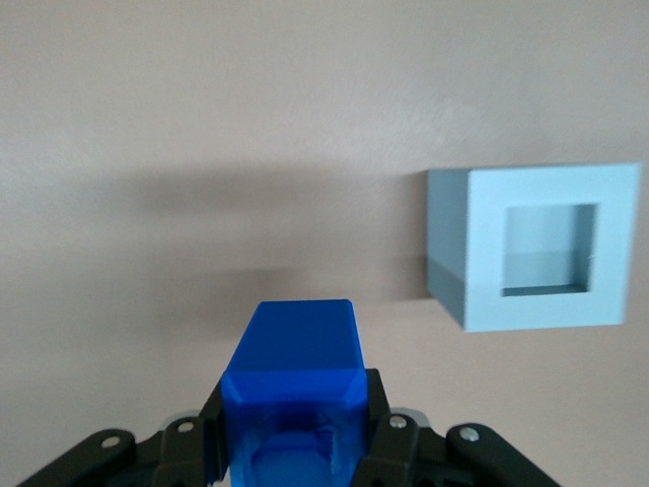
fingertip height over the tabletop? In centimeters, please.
14.3 cm

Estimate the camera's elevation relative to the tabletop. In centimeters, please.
28.5 cm

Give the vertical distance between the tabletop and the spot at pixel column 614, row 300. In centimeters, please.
8.2 cm

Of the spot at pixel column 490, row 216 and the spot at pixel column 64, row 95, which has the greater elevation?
The spot at pixel column 490, row 216

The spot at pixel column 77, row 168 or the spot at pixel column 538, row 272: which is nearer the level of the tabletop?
The spot at pixel column 77, row 168

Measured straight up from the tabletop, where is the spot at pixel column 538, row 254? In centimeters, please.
7.1 cm

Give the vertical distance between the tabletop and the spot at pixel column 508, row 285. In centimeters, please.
7.0 cm

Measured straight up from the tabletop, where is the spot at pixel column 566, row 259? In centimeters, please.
7.2 cm

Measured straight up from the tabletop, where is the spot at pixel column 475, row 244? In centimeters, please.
8.0 cm

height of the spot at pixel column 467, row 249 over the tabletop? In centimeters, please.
8.0 cm

